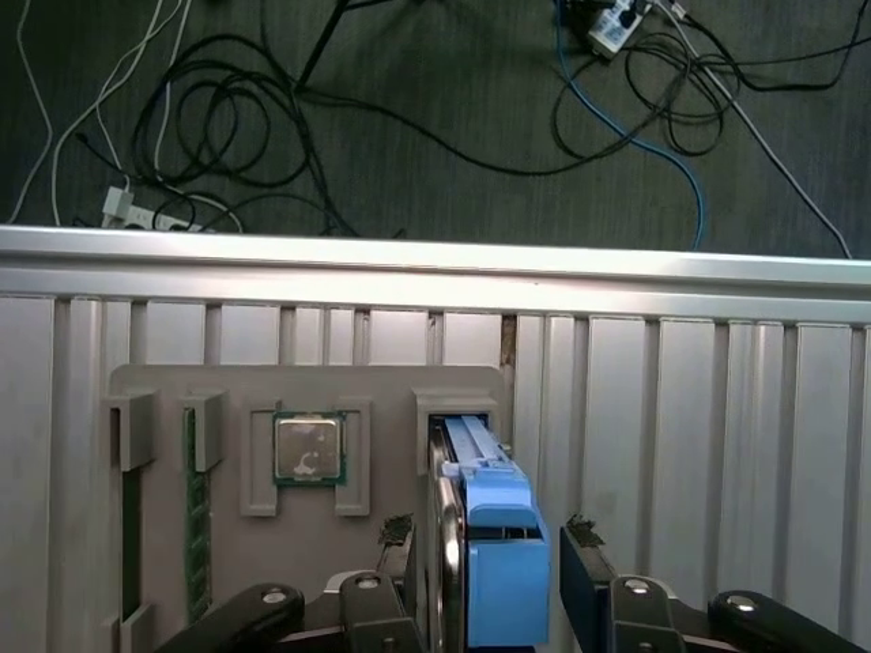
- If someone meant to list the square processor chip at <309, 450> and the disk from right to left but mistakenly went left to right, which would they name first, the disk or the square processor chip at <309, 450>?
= the square processor chip
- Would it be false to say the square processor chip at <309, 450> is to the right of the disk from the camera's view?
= yes
